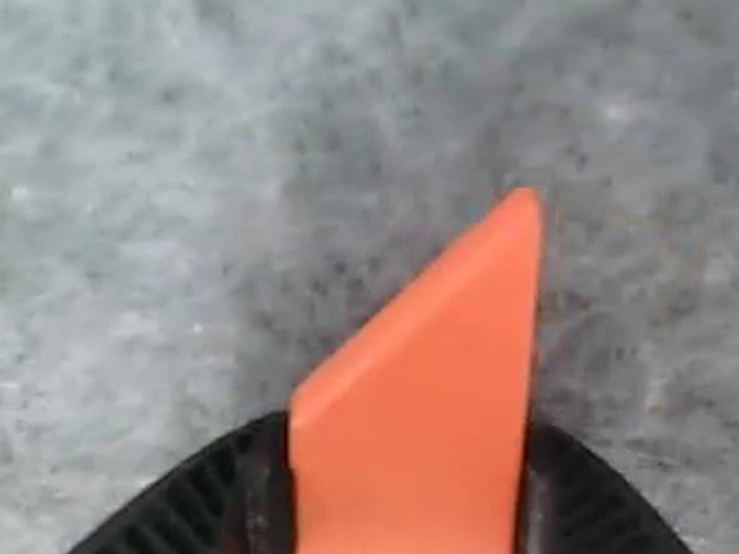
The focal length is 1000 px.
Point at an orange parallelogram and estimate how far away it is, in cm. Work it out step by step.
Position in the image: (411, 420)
Endpoints: (292, 462), (516, 484)
Size in pixels = sqrt((516 - 292)^2 + (484 - 462)^2) = 225 px
Real size ≈ 2.6 cm
Depth = focal length * real size / size in pixels = 1000 * 2.6 / 225 = 11.6 cm
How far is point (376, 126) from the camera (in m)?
0.11
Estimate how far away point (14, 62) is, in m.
0.11
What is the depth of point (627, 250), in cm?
11.4
